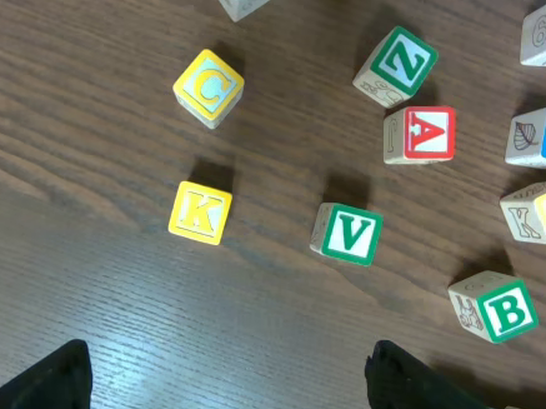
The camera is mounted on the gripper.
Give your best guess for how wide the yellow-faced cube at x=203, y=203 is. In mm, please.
30 millimetres

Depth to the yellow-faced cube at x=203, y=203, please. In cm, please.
22.6 centimetres

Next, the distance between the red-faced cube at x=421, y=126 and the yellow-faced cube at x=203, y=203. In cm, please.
13.0 centimetres

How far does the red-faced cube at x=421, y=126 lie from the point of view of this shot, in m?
0.226 metres

